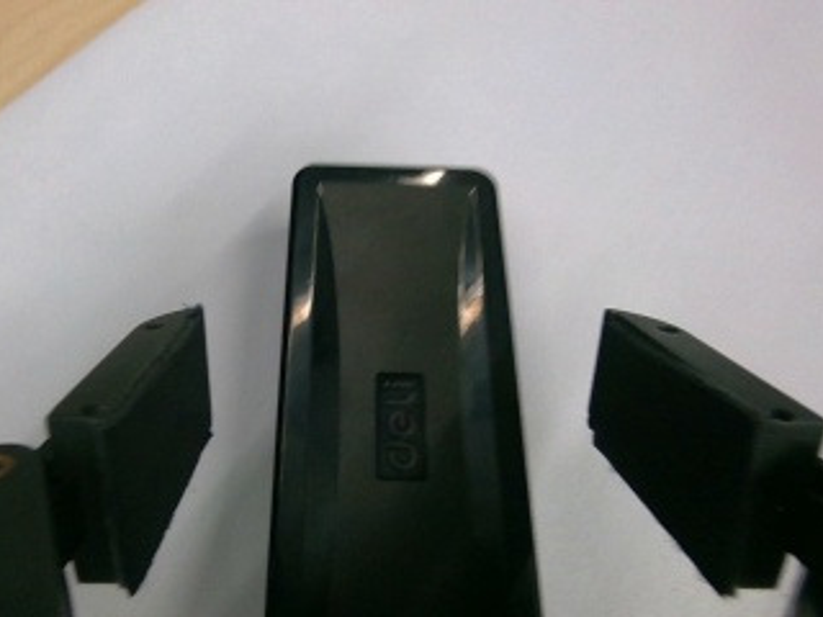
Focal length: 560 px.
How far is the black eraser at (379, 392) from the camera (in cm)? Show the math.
Physical size ~ 4.7 cm
Edges: (281, 392), (515, 392)
Apparent size = 515 - 281 = 234 px
Depth = focal length * physical size / apparent size = 560 * 4.7 / 234 = 11.2 cm
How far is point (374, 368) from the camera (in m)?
0.113
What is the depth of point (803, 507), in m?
0.064
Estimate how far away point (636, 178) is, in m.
0.169
